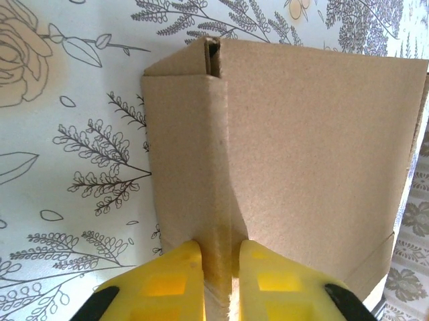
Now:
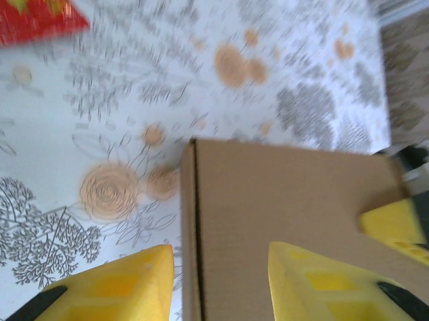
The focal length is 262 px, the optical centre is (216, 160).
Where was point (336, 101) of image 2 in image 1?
[404, 10]
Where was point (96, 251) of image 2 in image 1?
out of view
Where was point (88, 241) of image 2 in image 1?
out of view
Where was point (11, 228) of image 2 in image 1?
out of view
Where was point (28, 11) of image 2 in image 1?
out of view
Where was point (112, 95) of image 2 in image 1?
out of view
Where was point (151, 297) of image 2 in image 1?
on the gripper
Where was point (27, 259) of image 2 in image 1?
out of view
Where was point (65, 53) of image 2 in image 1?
out of view
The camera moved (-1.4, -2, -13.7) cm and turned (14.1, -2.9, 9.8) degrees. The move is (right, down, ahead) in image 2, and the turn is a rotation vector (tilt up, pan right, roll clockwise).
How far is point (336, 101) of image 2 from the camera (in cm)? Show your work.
In image 1: (404, 10)
Lens distortion: small
Without the rotation = (404, 10) rotated by (-14.1, 2.9, -9.8) degrees = (381, 56)
Shift in x = 381 − 336 = 45 px
Pixels from centre = 381 − 216 = 165 px
Depth = (focal length × move right − pixels from centre × move ahead) ÷ shift = (262 × (-1.4) − 165 × (-13.7)) ÷ 45 = (-366.8 − (-2260.5)) ÷ 45 = 1893.7 ÷ 45 = 42.1 cm
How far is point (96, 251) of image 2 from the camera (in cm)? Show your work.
In image 1: out of view, so can't triangulate
Depth by eye ≈ 17.3 cm
